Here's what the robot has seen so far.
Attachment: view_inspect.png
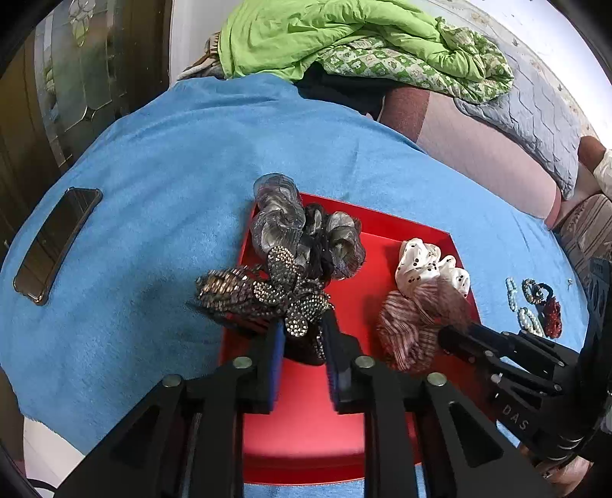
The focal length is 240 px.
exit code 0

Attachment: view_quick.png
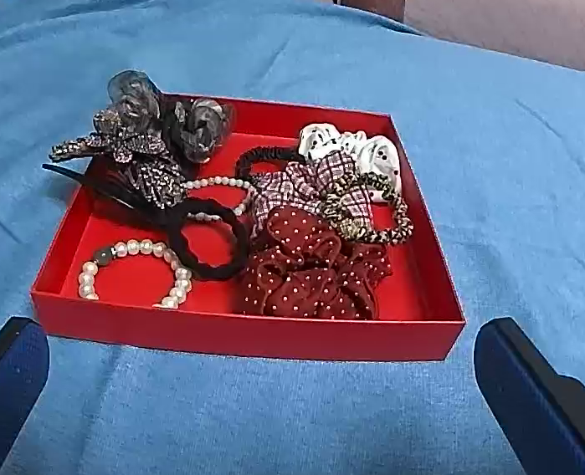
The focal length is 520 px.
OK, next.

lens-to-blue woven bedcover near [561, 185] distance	452 mm
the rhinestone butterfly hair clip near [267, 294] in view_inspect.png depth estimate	116 mm
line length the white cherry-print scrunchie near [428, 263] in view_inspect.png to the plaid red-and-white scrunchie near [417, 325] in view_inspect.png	72 mm
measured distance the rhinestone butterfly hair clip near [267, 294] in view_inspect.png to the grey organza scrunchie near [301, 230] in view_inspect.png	74 mm
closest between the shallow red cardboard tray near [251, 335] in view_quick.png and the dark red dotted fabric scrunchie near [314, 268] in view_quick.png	The shallow red cardboard tray
